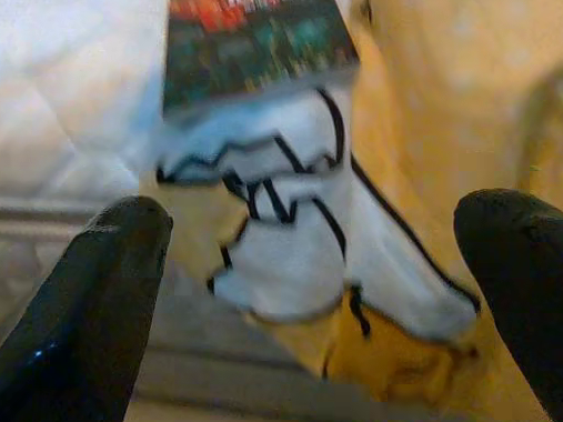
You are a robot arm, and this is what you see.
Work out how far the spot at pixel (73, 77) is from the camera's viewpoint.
Roughly 0.368 m from the viewpoint.
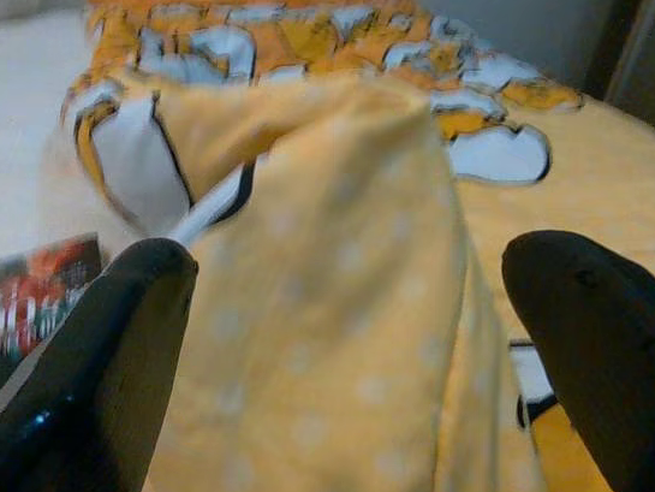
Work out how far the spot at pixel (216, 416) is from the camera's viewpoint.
Roughly 0.176 m from the viewpoint.
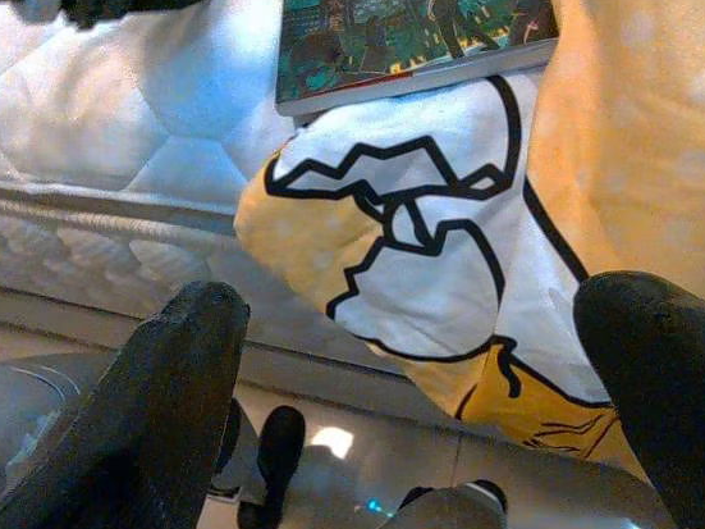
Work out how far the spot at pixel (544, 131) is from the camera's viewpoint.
Roughly 0.232 m from the viewpoint.
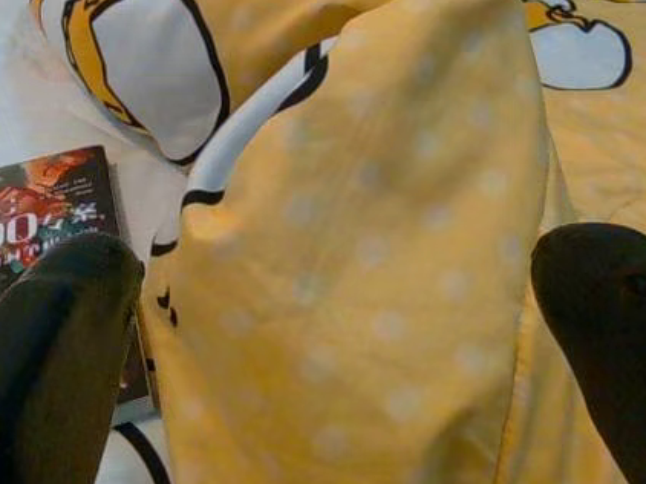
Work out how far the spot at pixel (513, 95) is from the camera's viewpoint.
Roughly 0.247 m from the viewpoint.
